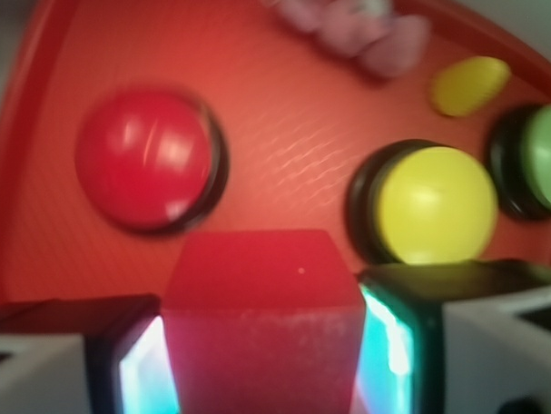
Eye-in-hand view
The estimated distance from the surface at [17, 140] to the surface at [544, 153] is 0.330 meters.
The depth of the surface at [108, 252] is 0.181 meters.
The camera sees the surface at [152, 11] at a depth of 0.184 meters.
